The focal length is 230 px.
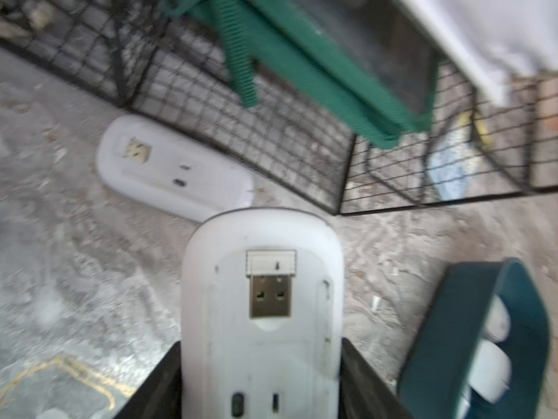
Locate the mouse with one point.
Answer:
[262, 291]

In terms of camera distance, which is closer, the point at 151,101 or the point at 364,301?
the point at 151,101

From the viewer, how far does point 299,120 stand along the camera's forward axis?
0.809 feet

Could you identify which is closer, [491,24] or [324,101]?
[491,24]

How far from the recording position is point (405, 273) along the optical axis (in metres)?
0.311

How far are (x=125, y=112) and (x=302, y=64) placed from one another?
137mm

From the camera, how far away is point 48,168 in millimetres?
145

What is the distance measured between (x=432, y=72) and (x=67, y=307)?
0.905 ft

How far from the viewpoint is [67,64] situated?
0.154 m

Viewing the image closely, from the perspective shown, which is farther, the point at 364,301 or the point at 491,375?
the point at 491,375

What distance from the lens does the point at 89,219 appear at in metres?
0.154

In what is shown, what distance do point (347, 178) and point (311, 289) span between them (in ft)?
0.713

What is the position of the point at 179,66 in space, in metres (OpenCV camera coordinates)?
(-0.084, -0.111, 0.192)

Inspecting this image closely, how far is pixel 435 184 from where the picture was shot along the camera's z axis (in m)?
0.349

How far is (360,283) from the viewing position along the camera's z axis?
273mm

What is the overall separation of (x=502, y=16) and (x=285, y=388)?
13.8 cm

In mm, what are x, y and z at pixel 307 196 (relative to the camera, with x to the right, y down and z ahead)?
(28, -12, 242)

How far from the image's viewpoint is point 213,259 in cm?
6.4
